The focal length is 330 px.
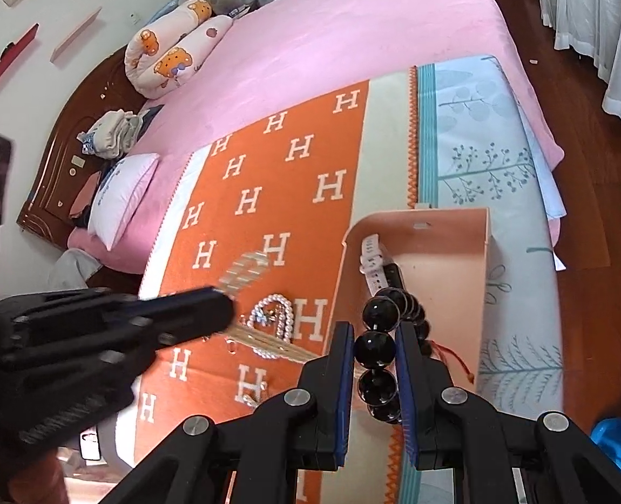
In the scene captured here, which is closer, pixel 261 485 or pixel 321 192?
pixel 261 485

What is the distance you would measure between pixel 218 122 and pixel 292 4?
116.6cm

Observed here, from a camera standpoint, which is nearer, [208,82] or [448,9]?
[448,9]

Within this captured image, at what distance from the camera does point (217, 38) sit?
6.866 ft

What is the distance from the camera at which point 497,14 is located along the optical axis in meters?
0.724

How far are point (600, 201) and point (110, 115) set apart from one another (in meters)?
2.742

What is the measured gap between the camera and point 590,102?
0.995 meters

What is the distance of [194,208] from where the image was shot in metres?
0.715

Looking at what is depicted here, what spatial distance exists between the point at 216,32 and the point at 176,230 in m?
2.161

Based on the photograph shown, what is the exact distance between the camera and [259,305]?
46.8 cm

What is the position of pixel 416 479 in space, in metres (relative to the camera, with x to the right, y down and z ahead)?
(0.096, 0.231, 0.264)

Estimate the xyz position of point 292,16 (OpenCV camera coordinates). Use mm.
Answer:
(-165, -1331, 1545)

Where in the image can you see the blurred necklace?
[244,277]

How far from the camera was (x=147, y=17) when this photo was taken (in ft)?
7.083

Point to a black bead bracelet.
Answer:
(375,348)

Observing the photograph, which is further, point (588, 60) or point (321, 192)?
point (588, 60)

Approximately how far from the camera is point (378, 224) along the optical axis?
0.370m

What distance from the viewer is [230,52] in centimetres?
177.0

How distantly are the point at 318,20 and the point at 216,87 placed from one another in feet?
1.993
